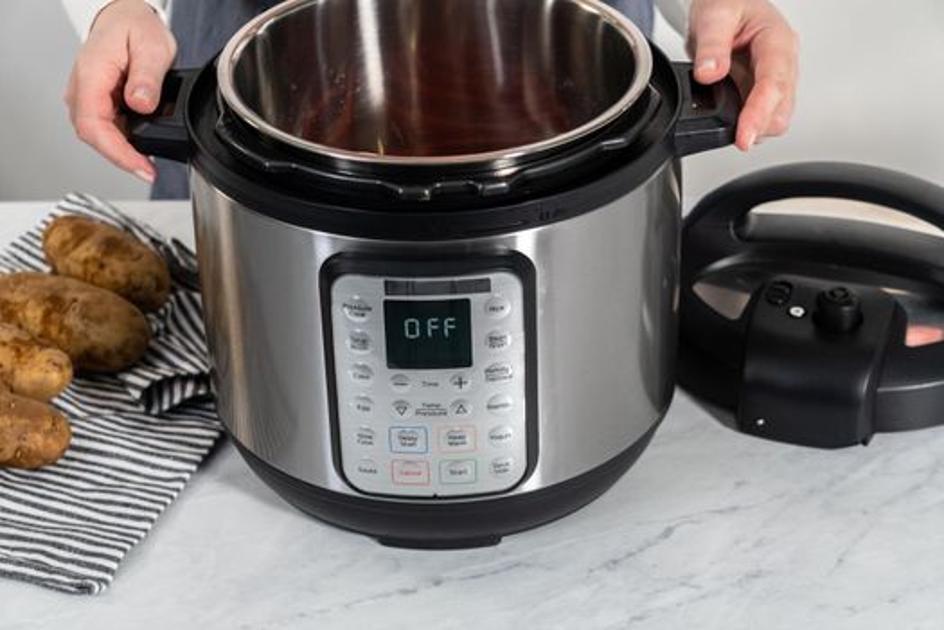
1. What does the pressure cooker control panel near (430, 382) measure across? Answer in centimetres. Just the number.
11.0
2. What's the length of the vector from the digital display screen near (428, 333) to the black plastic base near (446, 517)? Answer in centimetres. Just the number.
13.7
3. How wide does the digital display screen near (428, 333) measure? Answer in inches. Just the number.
1.9
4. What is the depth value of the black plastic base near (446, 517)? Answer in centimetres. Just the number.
148.6
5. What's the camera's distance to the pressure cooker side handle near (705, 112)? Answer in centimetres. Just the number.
149.2
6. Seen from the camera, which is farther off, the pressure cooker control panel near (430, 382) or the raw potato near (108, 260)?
raw potato
